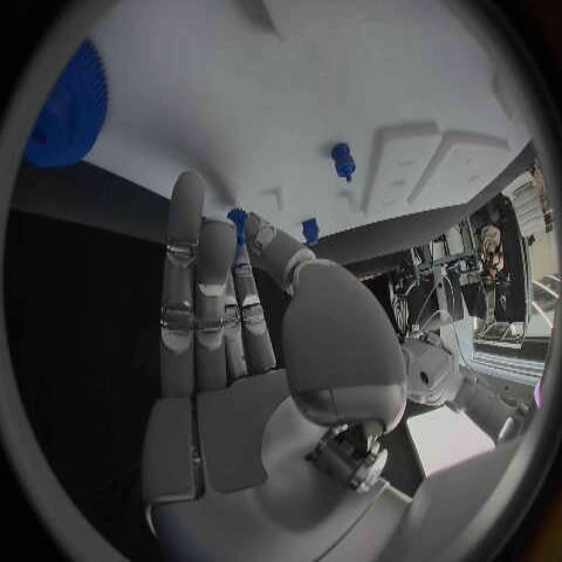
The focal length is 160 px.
The z-distance from the camera to the point at 299,159 is 10.0 centimetres.
In this photo, of the blue peg at 342,158 and the point at 384,186, the one closer to the camera is the blue peg at 342,158.
Out of the point at 254,160 and the point at 293,123, the one further from the camera is the point at 254,160.
The point at 221,134 appears at a camera distance of 7.1 centimetres.
